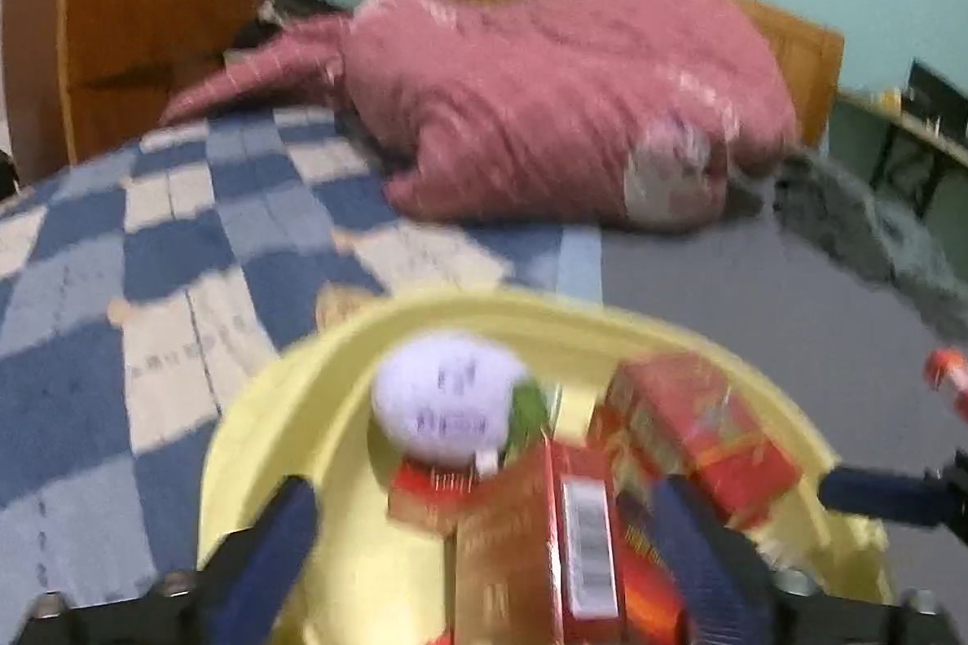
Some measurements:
| the red barcode box at (x=559, y=603) z-depth (centimetres) | 10.9 |
| the purple plush at (x=444, y=401) real width (centimetres) | 4.8 |
| closer to viewer the purple plush at (x=444, y=401) vs the pink quilt at (x=559, y=98) | purple plush |
| measured depth of the yellow basin at (x=250, y=440) (centimetres) | 15.4 |
